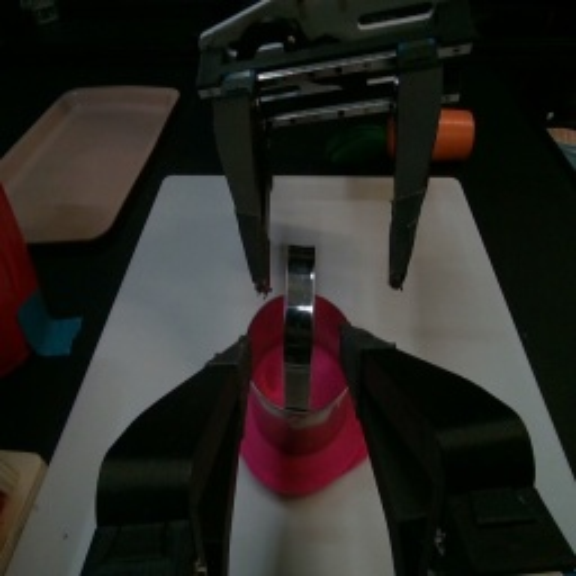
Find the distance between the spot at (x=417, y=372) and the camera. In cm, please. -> The depth is 9.7 cm.
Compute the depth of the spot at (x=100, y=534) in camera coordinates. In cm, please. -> Around 6.9 cm.
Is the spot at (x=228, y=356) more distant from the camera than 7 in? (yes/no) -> no
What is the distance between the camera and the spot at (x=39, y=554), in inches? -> Close to 6.6 in.
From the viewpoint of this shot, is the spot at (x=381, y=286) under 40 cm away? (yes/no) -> yes
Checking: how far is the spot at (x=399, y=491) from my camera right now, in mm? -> Roughly 105 mm from the viewpoint.
